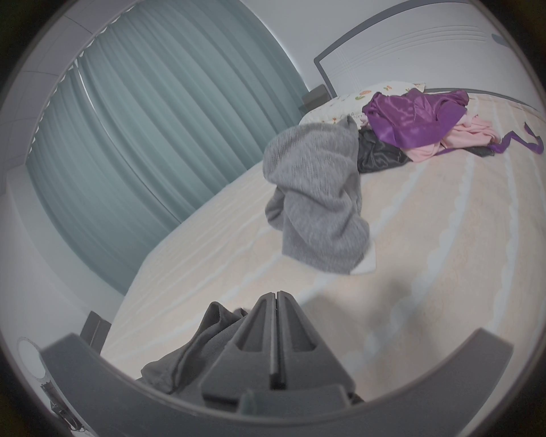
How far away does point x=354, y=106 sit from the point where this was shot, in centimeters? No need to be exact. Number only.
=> 42
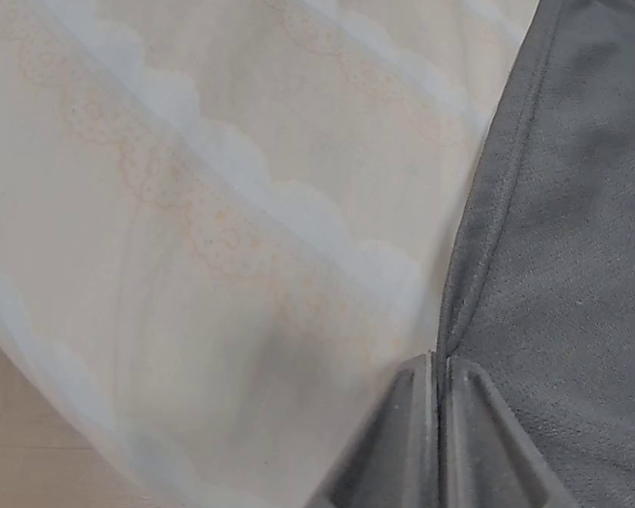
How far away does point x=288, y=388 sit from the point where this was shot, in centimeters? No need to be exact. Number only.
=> 10
